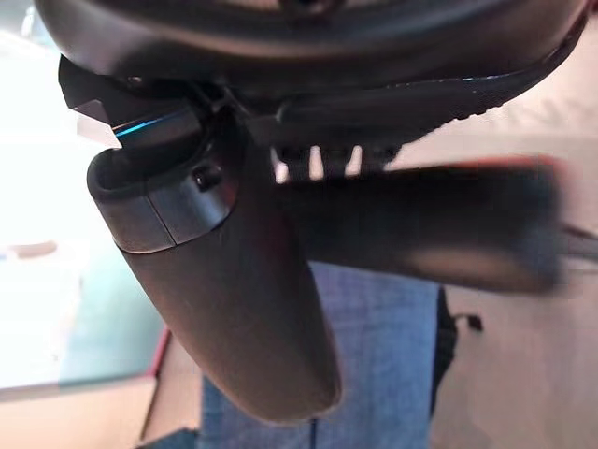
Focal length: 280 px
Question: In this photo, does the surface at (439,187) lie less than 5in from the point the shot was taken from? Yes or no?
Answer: Yes

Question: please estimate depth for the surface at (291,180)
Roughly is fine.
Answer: The camera is 5in from the surface at (291,180).

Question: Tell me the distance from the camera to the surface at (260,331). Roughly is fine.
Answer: The camera is 3in from the surface at (260,331).

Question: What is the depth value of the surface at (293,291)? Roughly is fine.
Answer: About 3in.

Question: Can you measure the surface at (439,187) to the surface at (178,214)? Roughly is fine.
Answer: 3in

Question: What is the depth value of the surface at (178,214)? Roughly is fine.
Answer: Estimated at 2in.

